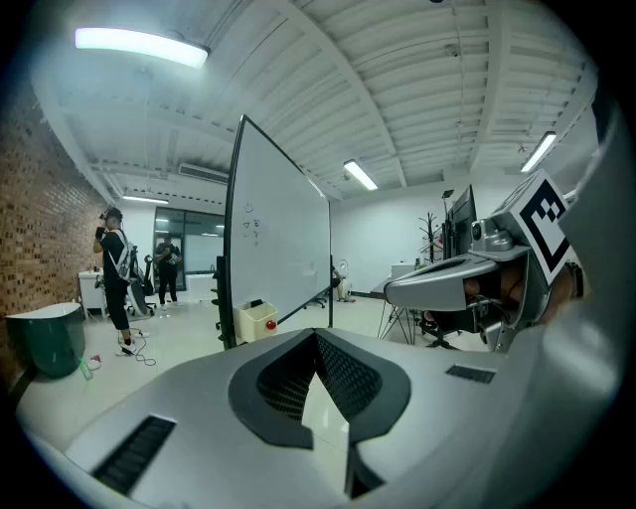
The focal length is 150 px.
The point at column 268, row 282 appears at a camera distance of 0.62 m.
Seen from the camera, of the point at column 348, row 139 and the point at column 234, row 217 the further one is the point at column 348, row 139.
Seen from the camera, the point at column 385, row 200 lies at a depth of 3.65 m.
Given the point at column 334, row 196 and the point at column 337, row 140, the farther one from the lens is the point at column 334, row 196.
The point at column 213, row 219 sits 4.15 m from the camera.
